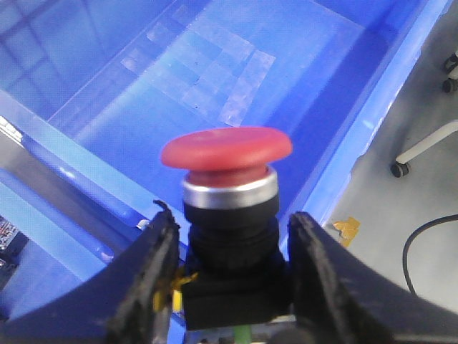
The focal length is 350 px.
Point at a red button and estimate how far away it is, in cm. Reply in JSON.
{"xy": [226, 157], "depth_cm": 8.4}
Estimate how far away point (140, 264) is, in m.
0.072
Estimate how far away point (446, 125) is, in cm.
106.5
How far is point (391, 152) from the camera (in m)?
1.342
